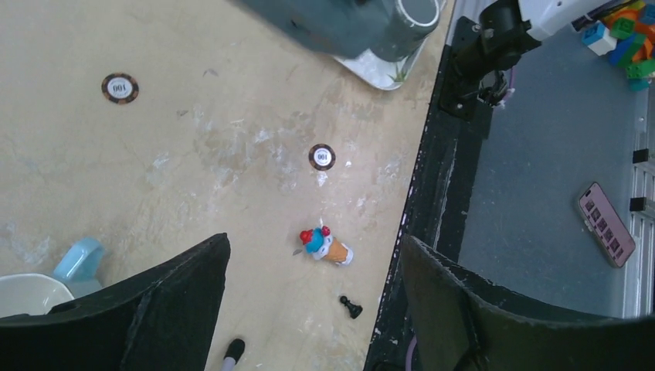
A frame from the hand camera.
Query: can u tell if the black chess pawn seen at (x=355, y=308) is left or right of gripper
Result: Confirmed: right.
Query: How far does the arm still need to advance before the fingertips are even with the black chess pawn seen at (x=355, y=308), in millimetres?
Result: Estimated 97 millimetres.
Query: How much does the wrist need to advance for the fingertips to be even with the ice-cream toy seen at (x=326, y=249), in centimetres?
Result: 14.4 centimetres forward.
